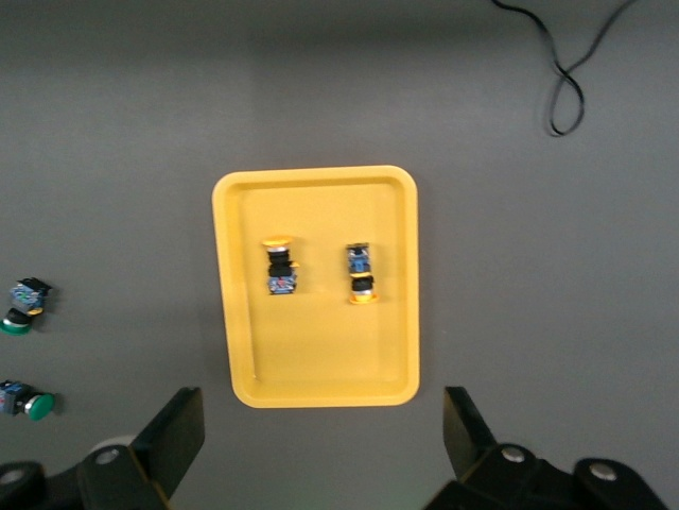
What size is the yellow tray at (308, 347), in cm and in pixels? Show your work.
Physical size ≈ 33.2 cm
Edges: (314, 169), (320, 406)
Size in pixels = √((320 - 314)² + (406 - 169)²) = 237 px
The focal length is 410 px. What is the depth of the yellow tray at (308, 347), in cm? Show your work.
Depth = focal length · physical size / size in pixels = 410 · 33.2 / 237 = 57.4 cm
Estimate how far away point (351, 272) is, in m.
0.540
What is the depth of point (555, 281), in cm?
56.8
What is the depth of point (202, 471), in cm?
65.1
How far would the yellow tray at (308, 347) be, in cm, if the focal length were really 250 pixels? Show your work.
Depth = focal length · physical size / size in pixels = 250 · 33.2 / 237 = 35.0 cm
